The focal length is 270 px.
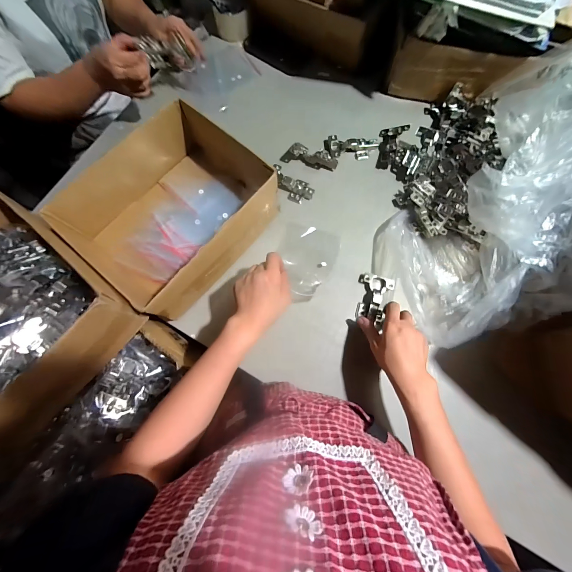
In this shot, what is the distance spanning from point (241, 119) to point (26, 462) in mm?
766

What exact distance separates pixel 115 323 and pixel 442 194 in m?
0.642

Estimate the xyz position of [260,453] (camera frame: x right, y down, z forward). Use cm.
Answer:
(-2.5, 16.7, 26.4)

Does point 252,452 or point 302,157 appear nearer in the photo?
point 252,452

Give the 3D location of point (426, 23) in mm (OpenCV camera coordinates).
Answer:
(257, -480, 485)

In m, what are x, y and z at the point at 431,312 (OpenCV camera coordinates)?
(0.286, 0.052, 0.524)

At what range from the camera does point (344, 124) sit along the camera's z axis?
62.5 cm

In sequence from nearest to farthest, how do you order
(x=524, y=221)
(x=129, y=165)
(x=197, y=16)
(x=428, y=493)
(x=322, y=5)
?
(x=428, y=493) → (x=524, y=221) → (x=129, y=165) → (x=322, y=5) → (x=197, y=16)

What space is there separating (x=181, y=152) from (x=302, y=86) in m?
0.339

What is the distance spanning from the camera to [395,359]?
40.2cm

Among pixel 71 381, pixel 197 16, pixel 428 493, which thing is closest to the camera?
pixel 428 493

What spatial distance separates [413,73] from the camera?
584 millimetres

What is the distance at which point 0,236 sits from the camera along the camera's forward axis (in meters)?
0.409

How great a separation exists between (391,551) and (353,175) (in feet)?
1.976

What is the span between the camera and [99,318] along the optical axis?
0.345m

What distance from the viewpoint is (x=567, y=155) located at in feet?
1.317

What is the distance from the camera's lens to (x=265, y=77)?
0.643 m

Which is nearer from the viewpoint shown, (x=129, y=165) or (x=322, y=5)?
(x=129, y=165)

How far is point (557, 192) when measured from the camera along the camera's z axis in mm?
402

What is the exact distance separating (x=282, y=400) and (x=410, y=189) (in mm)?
484

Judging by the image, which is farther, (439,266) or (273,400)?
(439,266)

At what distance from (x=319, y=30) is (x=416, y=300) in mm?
630

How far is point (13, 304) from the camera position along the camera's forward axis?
366 millimetres
